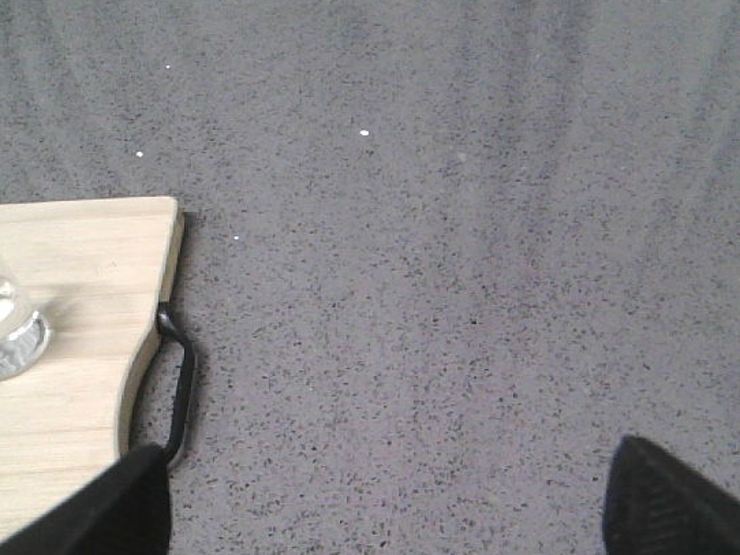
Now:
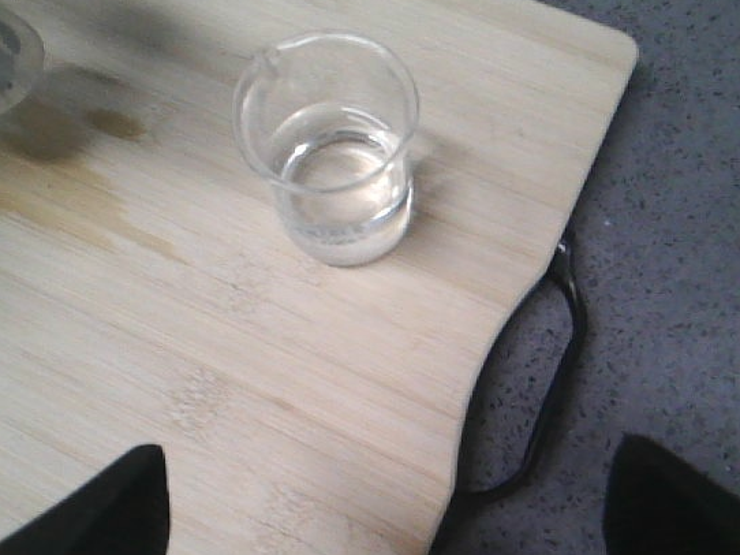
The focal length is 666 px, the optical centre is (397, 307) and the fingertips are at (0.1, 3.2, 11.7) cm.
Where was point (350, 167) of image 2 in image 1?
out of view
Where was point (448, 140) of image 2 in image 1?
[65, 284]
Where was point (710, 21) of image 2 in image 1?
[228, 179]
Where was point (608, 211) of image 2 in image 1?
[196, 290]
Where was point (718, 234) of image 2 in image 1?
[267, 276]
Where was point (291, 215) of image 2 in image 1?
out of view
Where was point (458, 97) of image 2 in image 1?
[67, 261]
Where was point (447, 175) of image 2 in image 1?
[70, 302]
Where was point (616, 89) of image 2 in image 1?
[168, 223]
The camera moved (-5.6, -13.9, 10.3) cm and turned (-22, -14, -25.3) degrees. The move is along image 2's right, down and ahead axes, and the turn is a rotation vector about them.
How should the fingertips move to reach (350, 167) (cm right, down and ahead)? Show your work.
Match in image 1: out of view, so can't triangulate
Depth by eye ≈ 21.8 cm
Right of the camera = (x − centre x) × depth / focal length = (350 − 397) × 21.8 / 666 = -1.5 cm
Down from the camera = (y − centre y) × depth / focal length = (167 − 307) × 21.8 / 666 = -4.6 cm
Offset = (right, down, depth) − fingertips = (-1.5, -4.6, 21.8) − (0.1, 3.2, 11.7) = (-1.6, -7.8, 10.1) cm
Between the fingers? no
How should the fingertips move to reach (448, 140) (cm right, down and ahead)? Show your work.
Match in image 1: (65, 284)
Lens distortion: small
With the camera's turn undone = (65, 284) rotated by (22, 14, 25.3) degrees = (318, -85)
Parallax in y = -85 − 140 = -225 px
Pixels from centre = -85 − 307 = -392 px
Depth = (focal length × move down − pixels from centre × move ahead) / parallax = (666 × (-13.9) − (-392) × 10.3) / (-225) = (-9257.4 − (-4037.6)) / (-225) = -5219.8 / (-225) = 23.2 cm
Right of the camera = (x − centre x) × depth / focal length = (448 − 397) × 23.2 / 666 = 1.8 cm
Down from the camera = (y − centre y) × depth / focal length = (140 − 307) × 23.2 / 666 = -5.8 cm
Offset = (right, down, depth) − fingertips = (1.8, -5.8, 23.2) − (0.1, 3.2, 11.7) = (1.7, -9.0, 11.5) cm
Between the fingers? no
